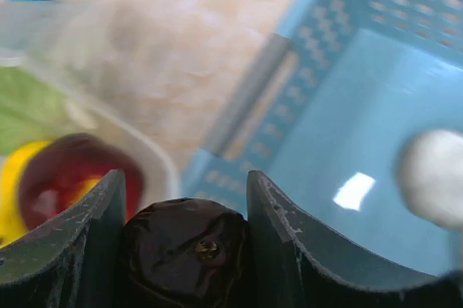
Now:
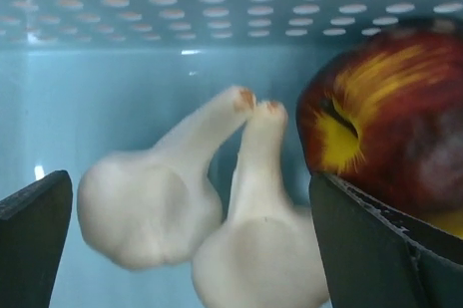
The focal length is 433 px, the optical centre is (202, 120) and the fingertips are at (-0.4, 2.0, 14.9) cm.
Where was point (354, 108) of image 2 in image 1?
out of view
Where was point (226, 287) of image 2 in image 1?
out of view
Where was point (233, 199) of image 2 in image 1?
out of view
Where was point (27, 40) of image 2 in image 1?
[429, 38]
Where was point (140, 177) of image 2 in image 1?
[461, 154]
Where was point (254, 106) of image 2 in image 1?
out of view
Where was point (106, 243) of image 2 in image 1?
[409, 182]
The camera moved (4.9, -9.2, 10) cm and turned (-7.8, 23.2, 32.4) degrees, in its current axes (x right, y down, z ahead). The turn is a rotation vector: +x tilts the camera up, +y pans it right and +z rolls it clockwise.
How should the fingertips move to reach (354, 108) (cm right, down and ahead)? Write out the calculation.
Same point in image 1: out of view, so can't triangulate
Depth ≈ 13.4 cm
Right of the camera = (x - centre x) * depth / focal length = (354 - 202) * 13.4 / 433 = 4.7 cm
Down from the camera = (y - centre y) * depth / focal length = (108 - 120) * 13.4 / 433 = -0.4 cm
Offset = (right, down, depth) - fingertips = (4.7, -0.4, 13.4) - (-0.4, 2.0, 14.9) = (5.1, -2.4, -1.5) cm
Would the fingertips close on that exact spot? no
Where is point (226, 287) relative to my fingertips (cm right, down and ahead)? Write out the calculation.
Same point in image 1: out of view, so can't triangulate
Depth ≈ 17.1 cm
Right of the camera = (x - centre x) * depth / focal length = (226 - 202) * 17.1 / 433 = 0.9 cm
Down from the camera = (y - centre y) * depth / focal length = (287 - 120) * 17.1 / 433 = 6.6 cm
Offset = (right, down, depth) - fingertips = (0.9, 6.6, 17.1) - (-0.4, 2.0, 14.9) = (1.3, 4.6, 2.2) cm
Would the fingertips close on that exact spot? no
